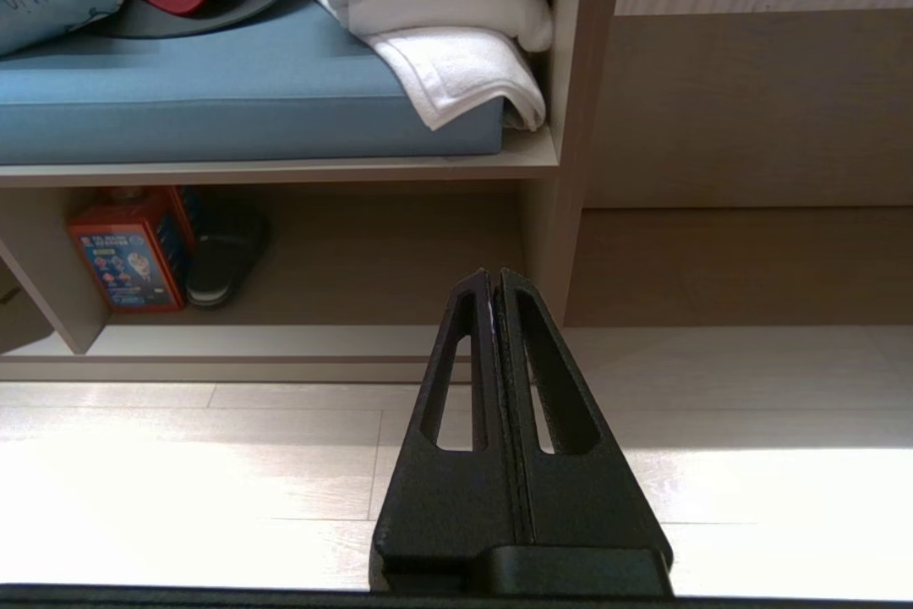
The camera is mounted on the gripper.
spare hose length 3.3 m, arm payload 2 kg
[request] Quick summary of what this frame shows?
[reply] A black gripper points toward a low wooden shelf unit with a cushion and white towel on top, a few items stored underneath, and sunlight on the pale floor.
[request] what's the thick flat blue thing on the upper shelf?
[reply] a cushion or pad
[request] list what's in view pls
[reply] A black gripper, a wooden shelf unit, a blue cushion, white towels, orange-red containers, a dark slipper and a light floor.
[request] Can you tell how far the dark sandal @ [227, 257] is from the camera, in metres?
[reply] 1.033 m
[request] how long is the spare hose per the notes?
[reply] The spare hose is 3.3 m long.
[request] The dark sandal @ [227, 257] less wide than 0.06 m?
[reply] no
